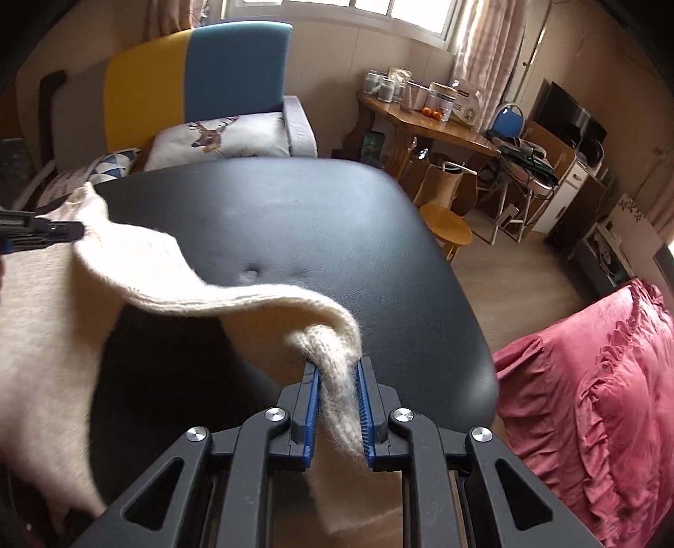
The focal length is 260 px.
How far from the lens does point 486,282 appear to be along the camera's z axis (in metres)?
1.122

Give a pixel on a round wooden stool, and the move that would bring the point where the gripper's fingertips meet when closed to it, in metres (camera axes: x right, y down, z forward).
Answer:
(449, 228), offset (0.437, -0.297, 0.797)

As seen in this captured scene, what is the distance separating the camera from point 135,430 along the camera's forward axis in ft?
0.494

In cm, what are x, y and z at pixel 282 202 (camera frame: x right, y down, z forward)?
(-7.9, -13.5, 36.1)

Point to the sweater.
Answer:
(46, 321)

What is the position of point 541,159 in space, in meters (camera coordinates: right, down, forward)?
(1.125, -0.746, 0.949)

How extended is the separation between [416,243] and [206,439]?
349 mm

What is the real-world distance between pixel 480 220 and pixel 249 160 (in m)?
1.479

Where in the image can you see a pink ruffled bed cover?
(598, 388)

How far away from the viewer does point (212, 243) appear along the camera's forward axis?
29.4cm

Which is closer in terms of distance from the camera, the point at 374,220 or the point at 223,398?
the point at 223,398

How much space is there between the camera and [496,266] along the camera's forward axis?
1208 millimetres

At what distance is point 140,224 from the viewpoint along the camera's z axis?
0.292 m

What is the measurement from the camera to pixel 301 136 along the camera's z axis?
555 millimetres

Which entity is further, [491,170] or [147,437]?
[491,170]

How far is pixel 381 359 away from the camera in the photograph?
24.3cm

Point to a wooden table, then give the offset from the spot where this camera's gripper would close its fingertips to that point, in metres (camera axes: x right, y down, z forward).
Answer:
[436, 126], offset (0.375, -0.674, 0.650)

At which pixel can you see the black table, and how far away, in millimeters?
(295, 228), 331 millimeters

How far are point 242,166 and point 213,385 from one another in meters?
0.387

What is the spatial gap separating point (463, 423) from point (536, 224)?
1782mm

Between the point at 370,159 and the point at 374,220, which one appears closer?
the point at 374,220

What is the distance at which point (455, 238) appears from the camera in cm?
88.8
